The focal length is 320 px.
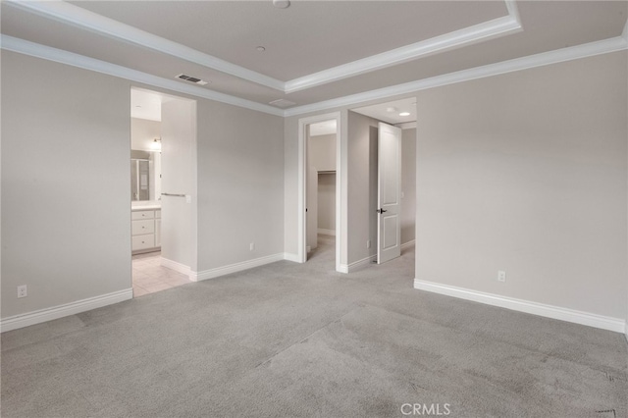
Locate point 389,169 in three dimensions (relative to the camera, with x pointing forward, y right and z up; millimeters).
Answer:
(5270, 1226, 649)

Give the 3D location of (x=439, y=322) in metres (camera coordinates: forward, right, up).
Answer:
(3.03, 1.17, -1.06)

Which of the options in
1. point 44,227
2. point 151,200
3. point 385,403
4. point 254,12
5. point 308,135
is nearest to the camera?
point 385,403

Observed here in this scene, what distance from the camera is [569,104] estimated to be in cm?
299

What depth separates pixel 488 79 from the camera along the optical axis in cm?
341

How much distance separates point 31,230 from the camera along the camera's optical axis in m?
2.94

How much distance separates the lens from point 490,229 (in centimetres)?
345

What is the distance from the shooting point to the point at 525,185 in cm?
323

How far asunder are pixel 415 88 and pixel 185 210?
349cm

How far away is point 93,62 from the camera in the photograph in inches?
127

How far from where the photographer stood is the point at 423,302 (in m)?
3.54

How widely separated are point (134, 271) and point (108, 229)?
5.10 feet

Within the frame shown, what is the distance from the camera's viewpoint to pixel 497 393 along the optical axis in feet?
6.54

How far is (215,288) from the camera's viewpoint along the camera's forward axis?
13.1ft

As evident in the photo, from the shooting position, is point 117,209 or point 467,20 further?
point 117,209

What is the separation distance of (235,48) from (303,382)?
9.87 feet

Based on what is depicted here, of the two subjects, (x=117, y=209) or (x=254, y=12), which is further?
(x=117, y=209)

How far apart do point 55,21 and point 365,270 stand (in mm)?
4332

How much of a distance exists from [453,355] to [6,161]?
403 centimetres

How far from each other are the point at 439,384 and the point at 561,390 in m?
0.76

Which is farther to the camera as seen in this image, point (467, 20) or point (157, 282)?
point (157, 282)

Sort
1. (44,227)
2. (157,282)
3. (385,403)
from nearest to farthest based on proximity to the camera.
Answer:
(385,403)
(44,227)
(157,282)

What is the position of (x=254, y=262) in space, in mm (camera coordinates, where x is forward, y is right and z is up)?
(5039, -928, -836)
